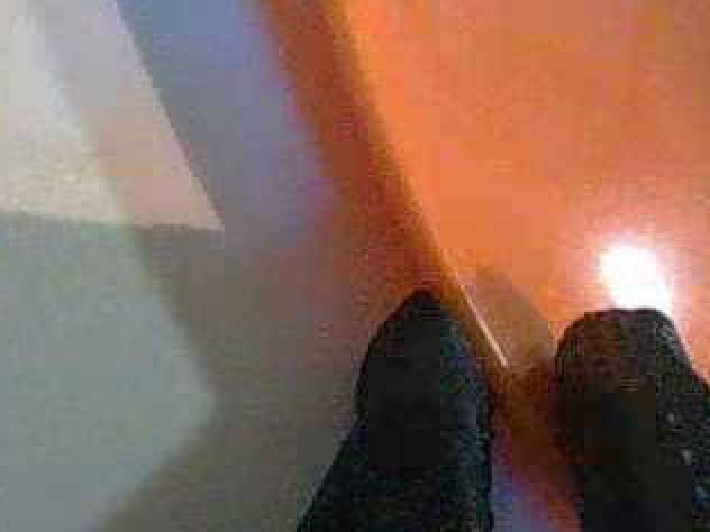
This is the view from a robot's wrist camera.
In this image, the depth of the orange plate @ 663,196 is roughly 15.6 cm.
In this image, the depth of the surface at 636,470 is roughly 6.9 cm.
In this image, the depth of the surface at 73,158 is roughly 9.7 cm.
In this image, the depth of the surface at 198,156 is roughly 10.5 cm.
